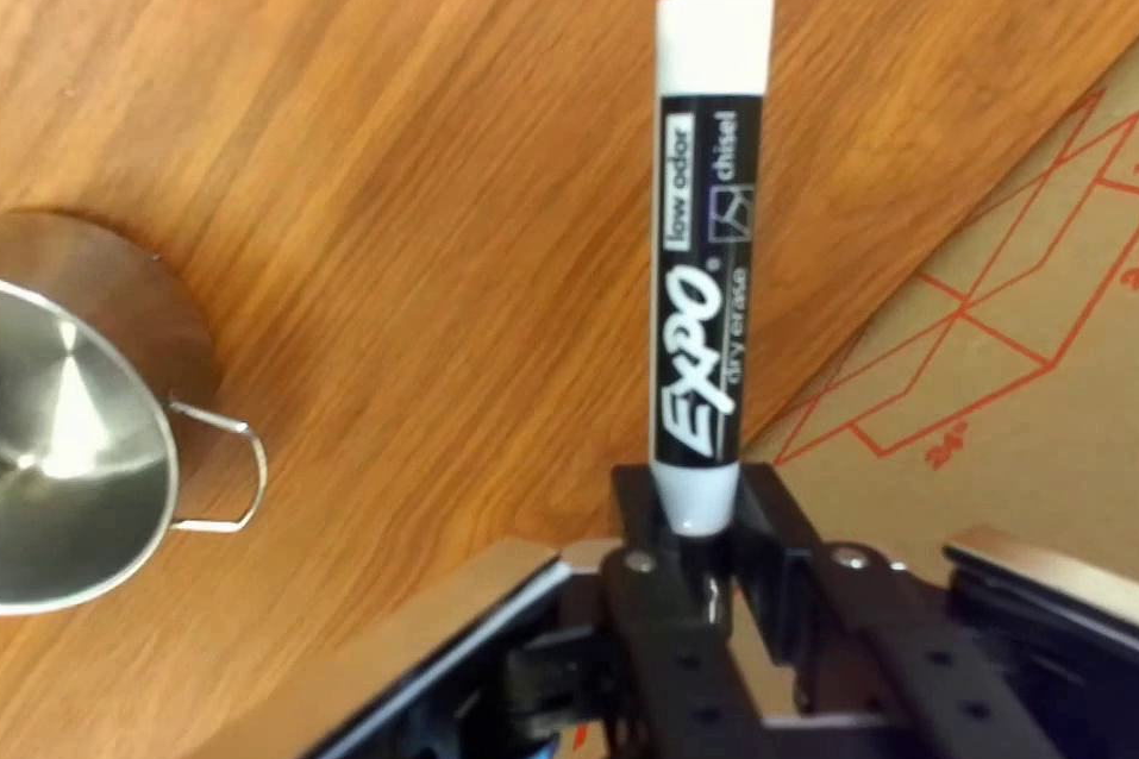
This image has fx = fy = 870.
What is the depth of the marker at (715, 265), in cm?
14.1
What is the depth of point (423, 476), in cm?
30.4
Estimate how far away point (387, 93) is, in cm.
24.9
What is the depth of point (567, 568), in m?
0.128
